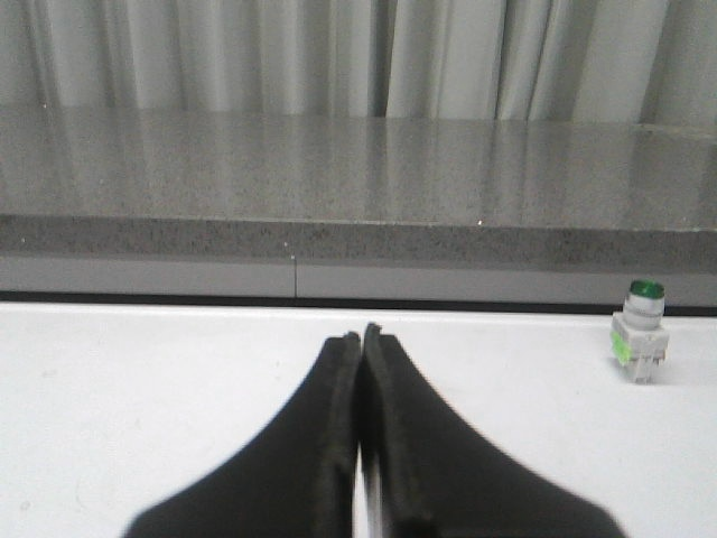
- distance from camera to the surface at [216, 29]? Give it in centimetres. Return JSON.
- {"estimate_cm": 102.4}
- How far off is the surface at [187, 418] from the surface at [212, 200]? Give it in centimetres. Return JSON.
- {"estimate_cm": 23.8}
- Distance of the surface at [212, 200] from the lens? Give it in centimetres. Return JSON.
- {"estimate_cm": 56.1}
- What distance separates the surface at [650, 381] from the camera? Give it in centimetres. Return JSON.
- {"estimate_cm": 45.0}
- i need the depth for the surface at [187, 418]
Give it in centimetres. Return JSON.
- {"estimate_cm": 39.7}
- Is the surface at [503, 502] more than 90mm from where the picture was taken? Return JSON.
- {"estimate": false}
